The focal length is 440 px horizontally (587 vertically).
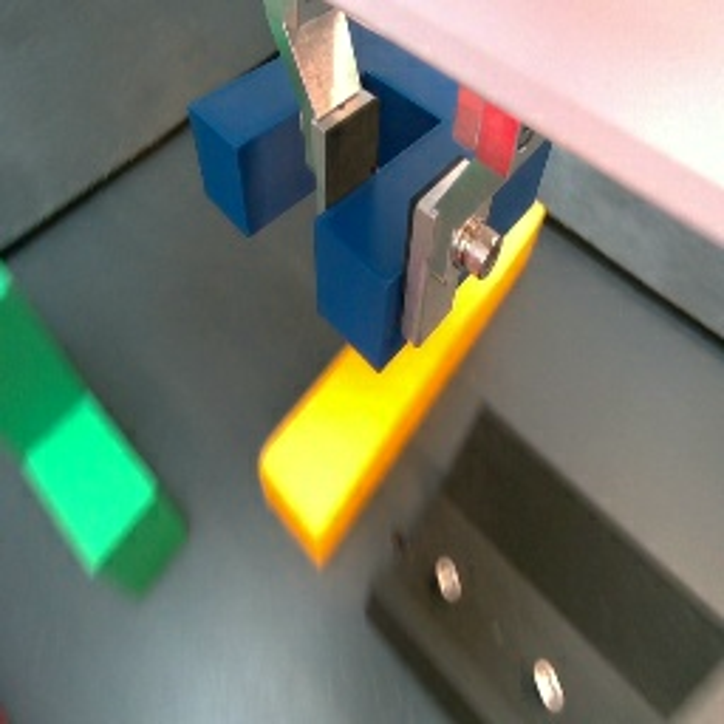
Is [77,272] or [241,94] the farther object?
[77,272]

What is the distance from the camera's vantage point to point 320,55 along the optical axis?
136 mm

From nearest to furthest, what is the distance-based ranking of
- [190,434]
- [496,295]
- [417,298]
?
[417,298], [190,434], [496,295]

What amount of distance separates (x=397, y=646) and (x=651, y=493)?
0.15m

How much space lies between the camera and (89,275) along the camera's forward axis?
0.906 feet

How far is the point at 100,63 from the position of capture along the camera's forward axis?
0.30m

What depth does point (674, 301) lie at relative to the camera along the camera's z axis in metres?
0.28

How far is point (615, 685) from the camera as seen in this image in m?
0.19

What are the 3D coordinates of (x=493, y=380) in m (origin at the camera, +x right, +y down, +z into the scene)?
(0.081, 0.007, 0.257)

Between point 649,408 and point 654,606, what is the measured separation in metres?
0.10

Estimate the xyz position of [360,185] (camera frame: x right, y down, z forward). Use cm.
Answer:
(0.3, -4.9, 16.0)

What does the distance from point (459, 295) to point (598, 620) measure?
0.13m

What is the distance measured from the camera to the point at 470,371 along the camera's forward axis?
0.849ft

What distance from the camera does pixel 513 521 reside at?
0.20m

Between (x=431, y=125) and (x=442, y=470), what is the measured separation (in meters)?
0.13

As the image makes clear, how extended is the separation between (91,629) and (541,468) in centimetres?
20.6

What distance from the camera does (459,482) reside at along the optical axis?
0.704 ft

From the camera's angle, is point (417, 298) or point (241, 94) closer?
point (417, 298)

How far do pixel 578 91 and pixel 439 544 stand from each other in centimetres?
17.6

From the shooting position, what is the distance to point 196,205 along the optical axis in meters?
0.30

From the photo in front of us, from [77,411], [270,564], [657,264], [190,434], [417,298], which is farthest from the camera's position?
[657,264]

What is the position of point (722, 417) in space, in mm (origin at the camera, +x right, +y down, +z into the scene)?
(213, 22, 253)

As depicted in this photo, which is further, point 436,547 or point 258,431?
point 258,431
